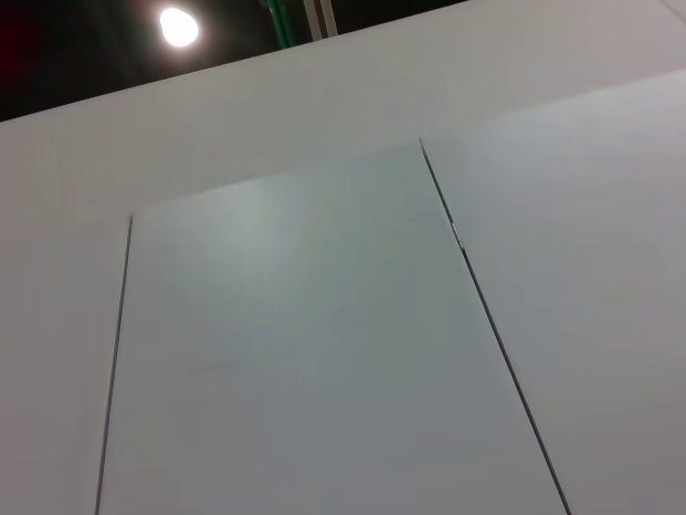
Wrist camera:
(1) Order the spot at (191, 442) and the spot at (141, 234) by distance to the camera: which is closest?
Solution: spot at (191, 442)
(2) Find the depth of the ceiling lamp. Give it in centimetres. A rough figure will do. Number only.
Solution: 291
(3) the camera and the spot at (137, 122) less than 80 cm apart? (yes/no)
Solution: No.
